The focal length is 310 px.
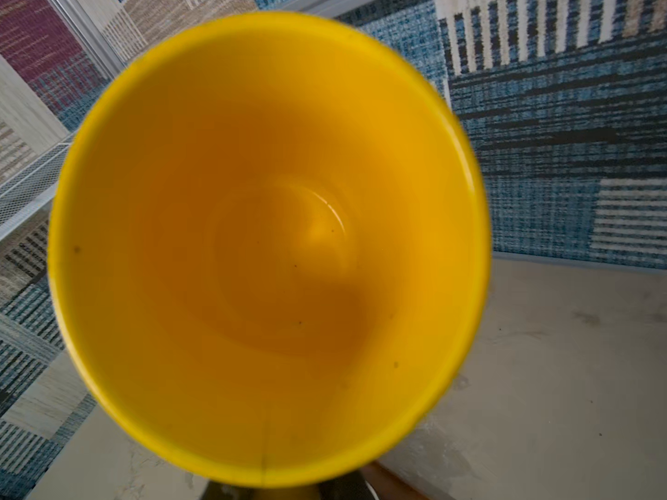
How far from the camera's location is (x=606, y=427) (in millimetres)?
346

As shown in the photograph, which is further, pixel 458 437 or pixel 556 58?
pixel 458 437

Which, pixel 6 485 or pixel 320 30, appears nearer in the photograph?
pixel 320 30

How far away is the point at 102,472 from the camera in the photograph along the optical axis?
1.620 feet

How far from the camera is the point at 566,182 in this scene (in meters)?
0.418

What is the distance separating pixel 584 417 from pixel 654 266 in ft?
0.709

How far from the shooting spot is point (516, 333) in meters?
0.427

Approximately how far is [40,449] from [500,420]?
2.811 feet

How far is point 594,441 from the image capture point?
13.46 inches

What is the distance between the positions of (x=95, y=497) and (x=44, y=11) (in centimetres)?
82.9

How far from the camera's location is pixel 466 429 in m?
0.378

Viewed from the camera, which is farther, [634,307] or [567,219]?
[567,219]

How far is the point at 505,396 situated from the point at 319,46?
42.3 centimetres

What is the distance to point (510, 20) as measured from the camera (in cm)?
32.3

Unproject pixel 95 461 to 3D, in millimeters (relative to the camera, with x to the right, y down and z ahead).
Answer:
(-431, 359, 513)

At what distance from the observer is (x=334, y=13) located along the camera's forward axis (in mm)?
325

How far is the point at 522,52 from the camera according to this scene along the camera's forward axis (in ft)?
1.113

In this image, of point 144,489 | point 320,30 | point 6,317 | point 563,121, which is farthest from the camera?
point 6,317

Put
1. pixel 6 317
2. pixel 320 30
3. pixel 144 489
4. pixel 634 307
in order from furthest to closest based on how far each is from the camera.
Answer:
pixel 6 317, pixel 144 489, pixel 634 307, pixel 320 30

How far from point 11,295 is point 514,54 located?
2.839 ft

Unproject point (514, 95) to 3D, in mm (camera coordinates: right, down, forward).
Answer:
(193, -160, 372)

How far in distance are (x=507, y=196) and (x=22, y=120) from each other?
837mm

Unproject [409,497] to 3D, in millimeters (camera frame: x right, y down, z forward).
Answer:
(75, 241, 350)
